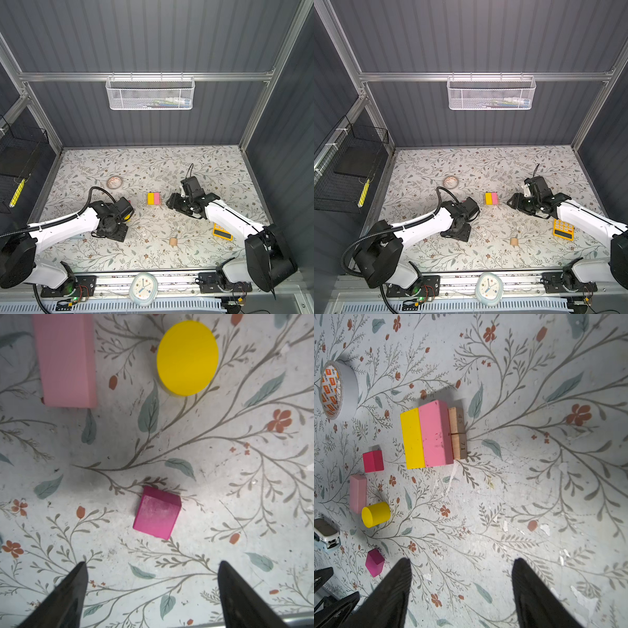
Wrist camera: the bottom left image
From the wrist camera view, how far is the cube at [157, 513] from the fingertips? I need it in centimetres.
~4 cm
